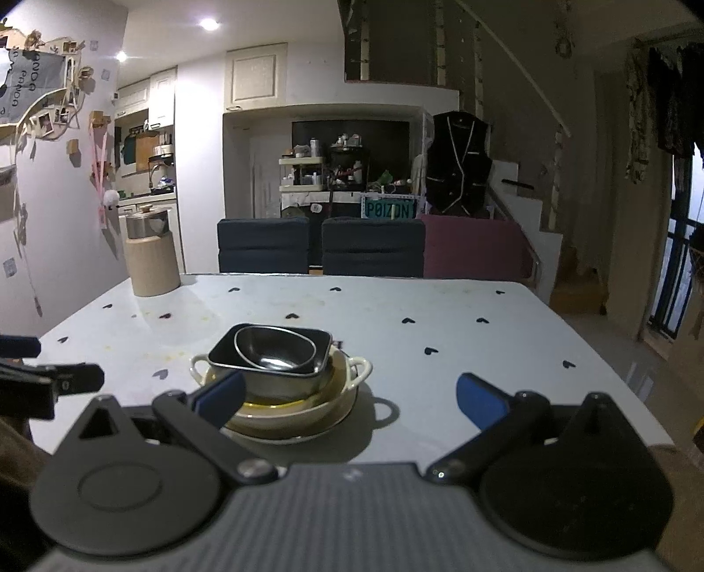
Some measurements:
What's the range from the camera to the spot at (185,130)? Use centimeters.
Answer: about 198.3 cm
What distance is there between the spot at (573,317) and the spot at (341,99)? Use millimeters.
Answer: about 2389 mm
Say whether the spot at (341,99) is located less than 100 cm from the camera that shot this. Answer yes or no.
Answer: no
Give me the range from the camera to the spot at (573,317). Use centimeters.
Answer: about 224.3 cm
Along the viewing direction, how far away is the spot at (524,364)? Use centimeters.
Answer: about 48.7 cm
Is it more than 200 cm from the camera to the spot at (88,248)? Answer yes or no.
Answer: no
